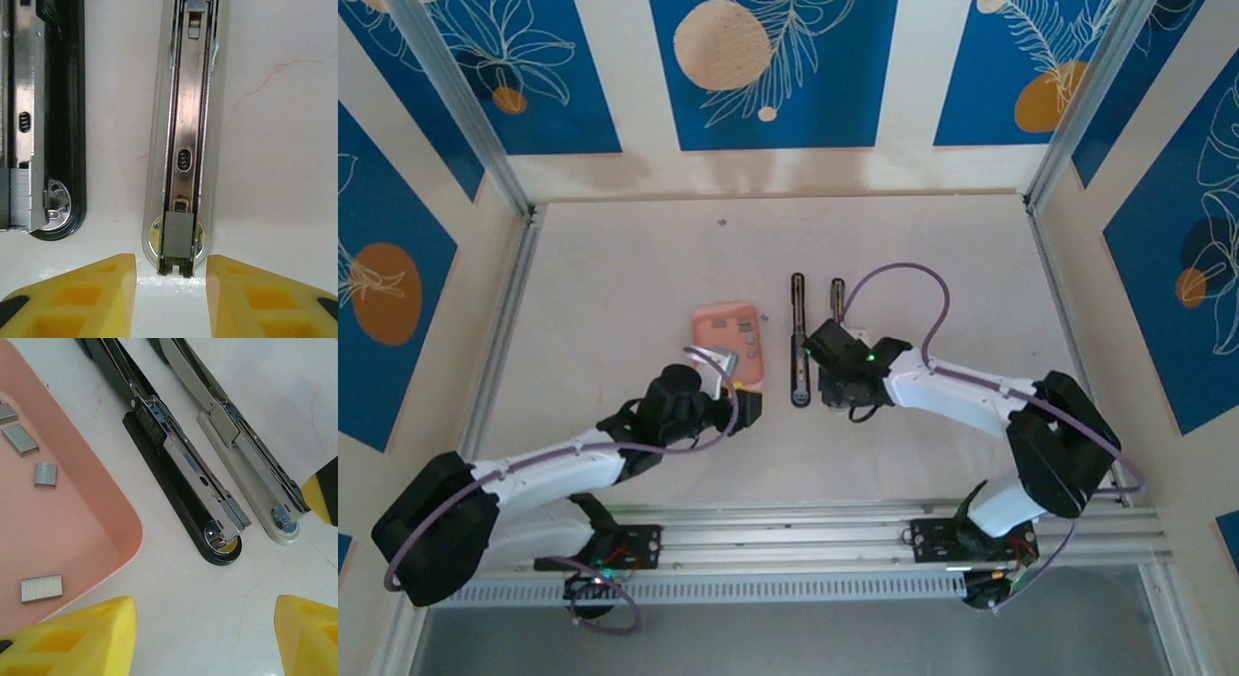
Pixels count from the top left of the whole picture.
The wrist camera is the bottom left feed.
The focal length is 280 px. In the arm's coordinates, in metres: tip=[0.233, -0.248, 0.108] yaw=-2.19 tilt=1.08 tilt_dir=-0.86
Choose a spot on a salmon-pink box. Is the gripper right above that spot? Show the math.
Salmon-pink box: pixel (60, 528)
Spot straight below the gripper: (142, 642)
Offset right in the image ≈ -0.061 m
Offset up in the image ≈ 0.062 m
Image right, in the arm's axes = (cos(yaw), sin(yaw)) = (cos(-2.19), sin(-2.19)) = (-0.580, -0.814)
Image up, in the arm's axes = (-sin(yaw), cos(yaw)) = (0.814, -0.580)
Move = offset right × image right + offset up × image up = -0.061 × (-0.580, -0.814) + 0.062 × (0.814, -0.580) = (0.086, 0.014) m
Target = tip + move = (0.233, -0.248) + (0.086, 0.014) = (0.319, -0.234) m
Distance to move = √(0.086² + 0.014²) = 0.087 m
Lined up (within 0.02 m)? 0.087 ≥ 0.02, so no
